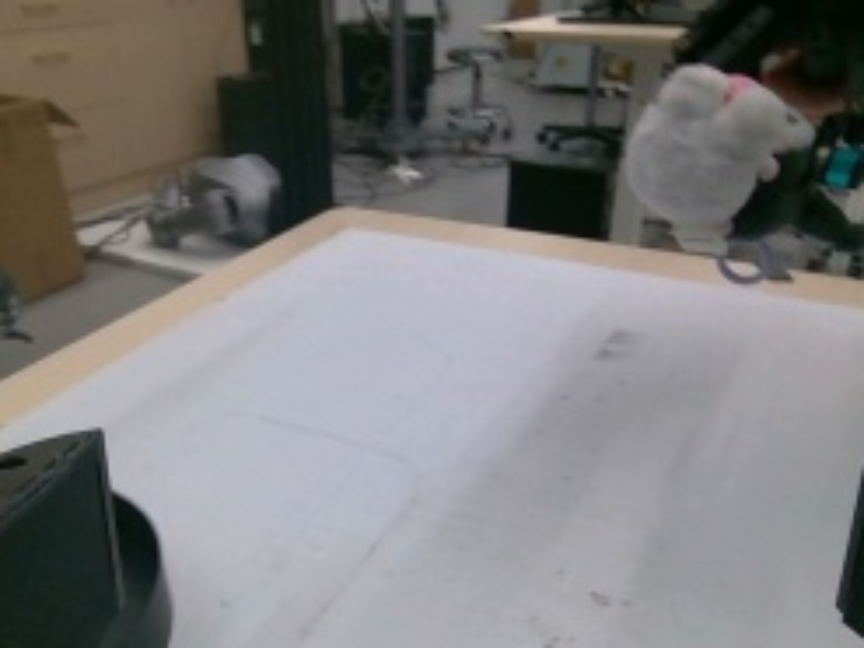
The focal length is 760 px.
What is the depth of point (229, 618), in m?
0.311
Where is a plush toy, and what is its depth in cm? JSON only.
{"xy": [718, 155], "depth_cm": 26.8}
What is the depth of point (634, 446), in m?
0.413
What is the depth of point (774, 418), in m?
0.434
